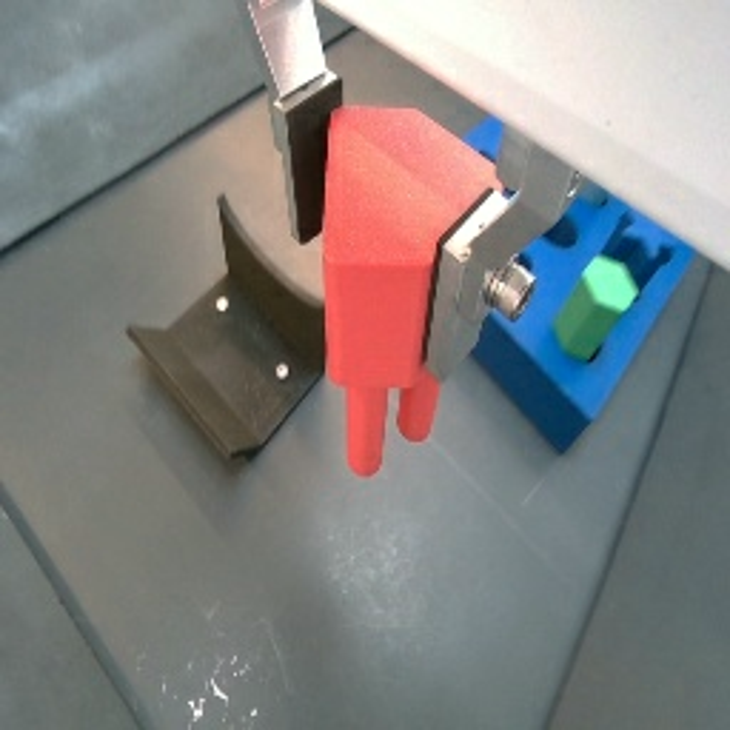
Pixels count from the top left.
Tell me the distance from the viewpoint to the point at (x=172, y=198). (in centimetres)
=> 45.3cm
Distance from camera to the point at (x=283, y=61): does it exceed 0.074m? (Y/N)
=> Y
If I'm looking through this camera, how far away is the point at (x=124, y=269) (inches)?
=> 16.1in
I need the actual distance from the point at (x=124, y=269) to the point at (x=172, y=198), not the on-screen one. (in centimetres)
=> 8.0cm
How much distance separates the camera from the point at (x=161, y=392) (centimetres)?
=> 36.4cm
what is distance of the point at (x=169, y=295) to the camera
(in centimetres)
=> 40.4cm
